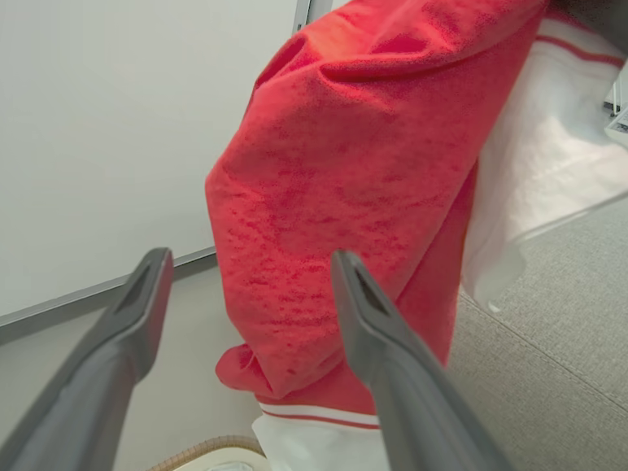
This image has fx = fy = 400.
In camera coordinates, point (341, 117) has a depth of 0.14 m.
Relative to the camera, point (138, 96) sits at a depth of 0.54 m.
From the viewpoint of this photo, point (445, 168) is 0.16 m away.
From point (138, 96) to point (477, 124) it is 0.52 m.
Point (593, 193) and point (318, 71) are 0.10 m apart.
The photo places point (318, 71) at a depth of 0.14 m.
